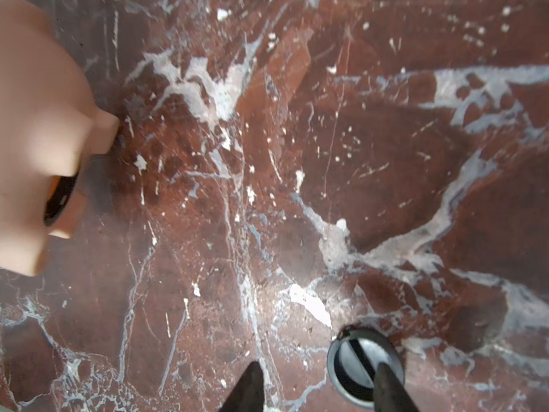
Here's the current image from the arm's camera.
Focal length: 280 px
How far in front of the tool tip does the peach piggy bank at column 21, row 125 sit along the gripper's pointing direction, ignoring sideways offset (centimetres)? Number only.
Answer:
4.7
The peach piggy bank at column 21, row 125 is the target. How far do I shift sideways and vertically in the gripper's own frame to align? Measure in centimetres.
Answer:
left: 11.6, up: 7.0
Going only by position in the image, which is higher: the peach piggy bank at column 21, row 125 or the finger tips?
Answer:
the peach piggy bank at column 21, row 125
